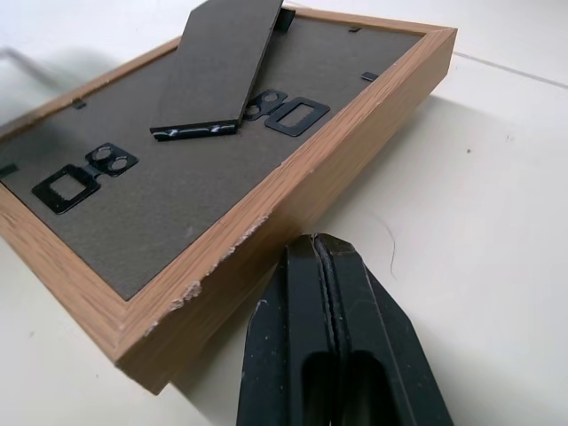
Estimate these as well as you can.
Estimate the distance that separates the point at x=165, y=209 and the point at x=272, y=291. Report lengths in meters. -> 0.047 m
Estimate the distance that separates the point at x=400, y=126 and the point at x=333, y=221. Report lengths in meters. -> 0.059 m
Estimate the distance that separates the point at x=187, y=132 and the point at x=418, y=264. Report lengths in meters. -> 0.091 m
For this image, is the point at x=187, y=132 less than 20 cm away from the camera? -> Yes
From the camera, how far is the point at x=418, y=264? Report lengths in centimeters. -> 11.0 cm
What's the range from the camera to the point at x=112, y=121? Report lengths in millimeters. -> 144 mm
